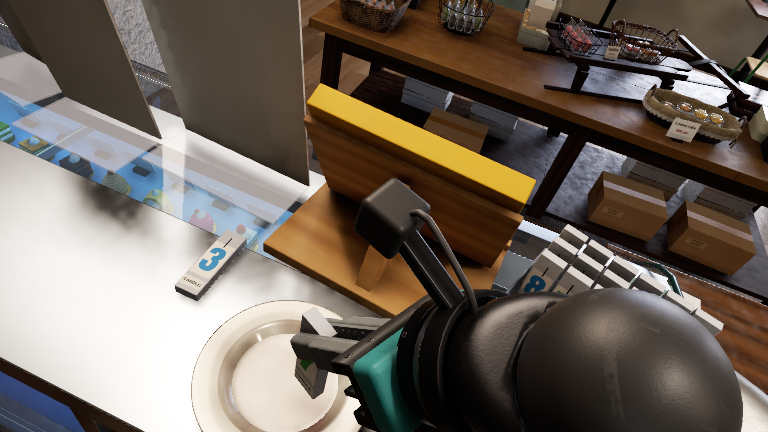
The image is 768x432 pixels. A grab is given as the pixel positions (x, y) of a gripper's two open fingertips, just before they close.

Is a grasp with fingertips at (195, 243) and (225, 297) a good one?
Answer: Yes

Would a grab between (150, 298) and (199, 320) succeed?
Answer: No

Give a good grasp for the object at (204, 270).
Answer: [[194, 257], [232, 274]]

